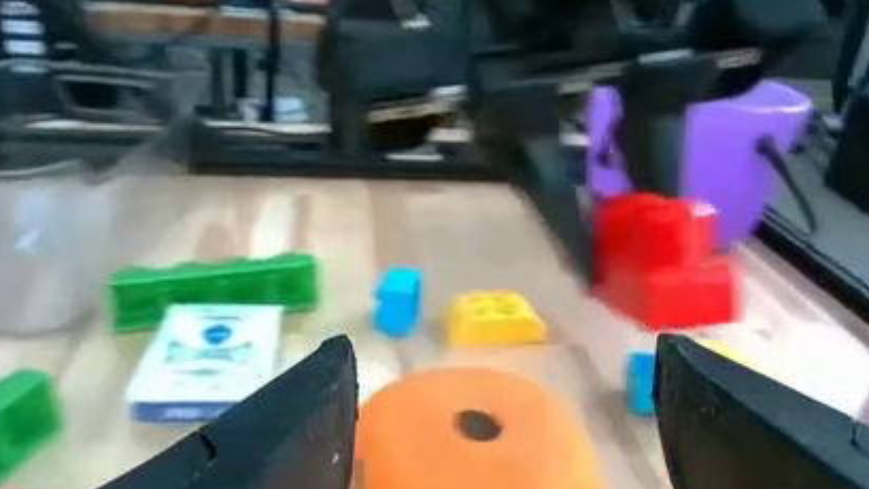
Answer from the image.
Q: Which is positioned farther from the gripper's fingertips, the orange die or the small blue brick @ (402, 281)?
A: small blue brick
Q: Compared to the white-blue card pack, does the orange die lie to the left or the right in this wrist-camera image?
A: right
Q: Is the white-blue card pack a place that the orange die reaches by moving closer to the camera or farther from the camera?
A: farther
